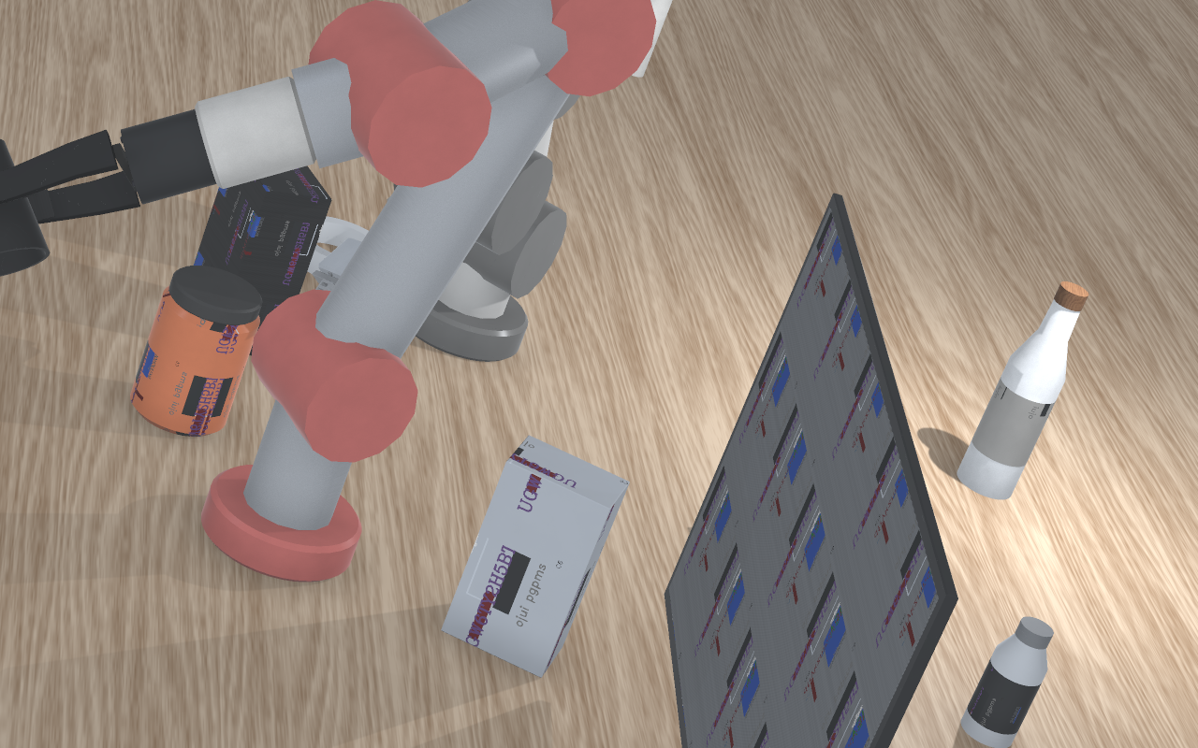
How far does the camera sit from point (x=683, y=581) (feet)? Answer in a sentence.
It's about 7.9 feet away.
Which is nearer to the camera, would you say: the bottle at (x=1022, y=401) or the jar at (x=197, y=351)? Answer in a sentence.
I'd say the jar.
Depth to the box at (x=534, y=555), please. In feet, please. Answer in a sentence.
It's 7.9 feet away.
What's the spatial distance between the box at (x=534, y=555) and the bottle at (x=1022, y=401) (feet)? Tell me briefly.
Just about 2.6 feet.
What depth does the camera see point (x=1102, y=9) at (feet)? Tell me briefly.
16.2 feet, roughly.
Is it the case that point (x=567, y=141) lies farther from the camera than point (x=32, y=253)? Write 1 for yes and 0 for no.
1
